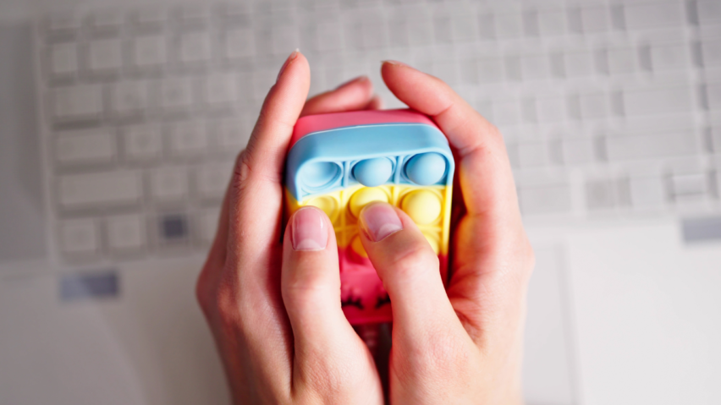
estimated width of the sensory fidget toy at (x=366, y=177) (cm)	6.5
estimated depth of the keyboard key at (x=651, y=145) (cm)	26.7
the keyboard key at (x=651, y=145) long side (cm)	4.3
